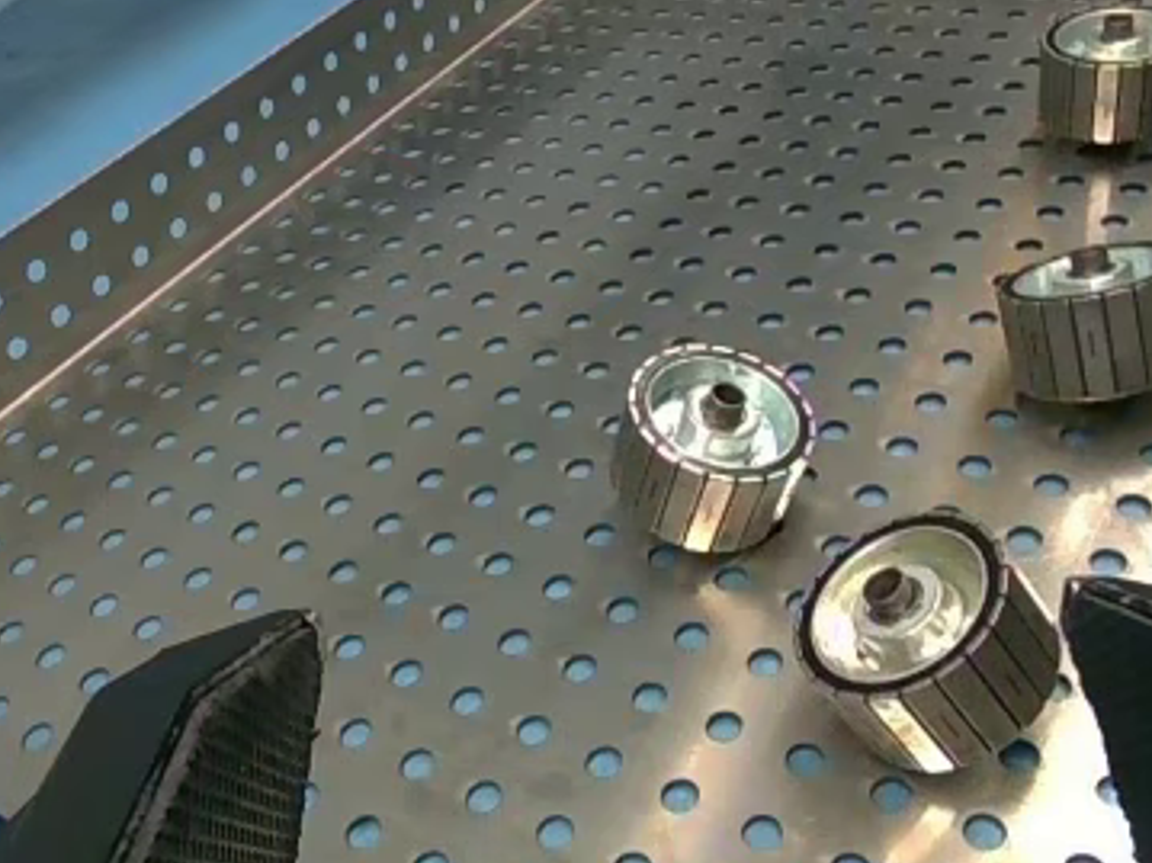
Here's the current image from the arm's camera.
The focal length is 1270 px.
Operator: What gripper opening do I need for the metal roller near (x=717, y=431)?
Robot: approx. 4.1 cm
Operator: From this vantage point, how far off is the metal roller near (x=717, y=431)?
Robot: approx. 27.4 cm
